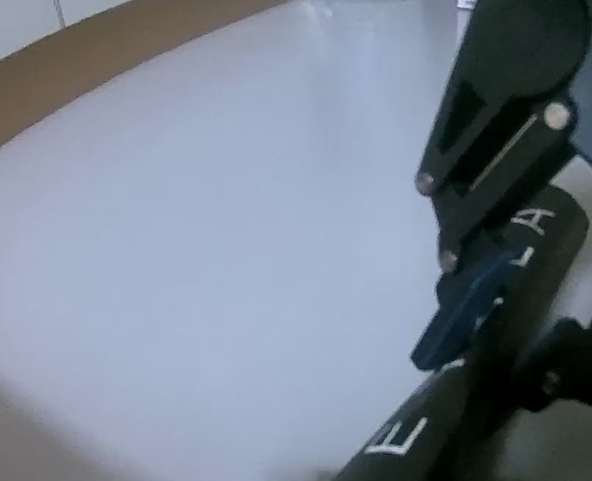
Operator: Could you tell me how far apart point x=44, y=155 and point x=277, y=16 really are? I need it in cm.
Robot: roughly 43.8cm
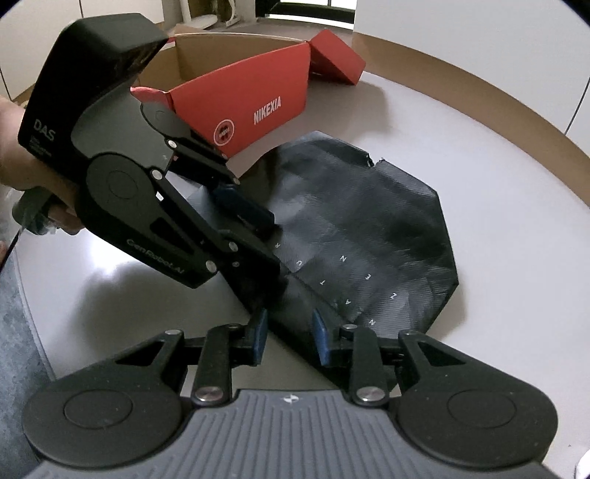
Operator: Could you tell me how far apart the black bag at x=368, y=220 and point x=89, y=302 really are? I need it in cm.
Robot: roughly 24.9cm
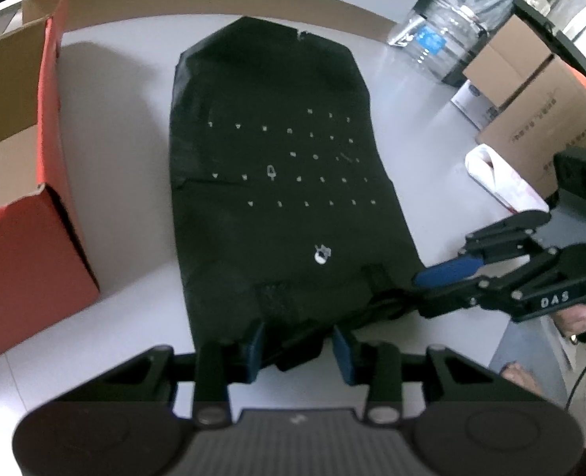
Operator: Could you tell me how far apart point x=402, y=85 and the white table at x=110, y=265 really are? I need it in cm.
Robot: roughly 64.0cm
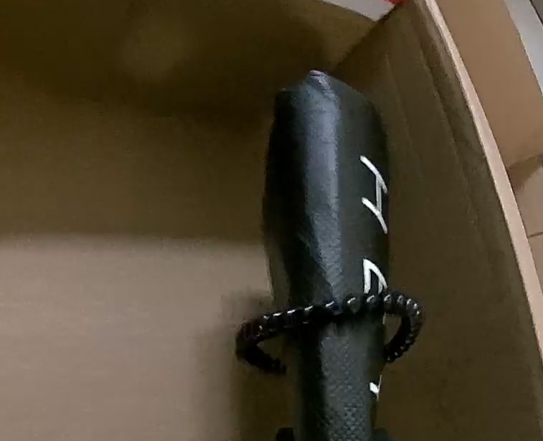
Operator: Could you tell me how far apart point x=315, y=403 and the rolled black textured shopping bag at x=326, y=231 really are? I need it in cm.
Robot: roughly 3.5cm
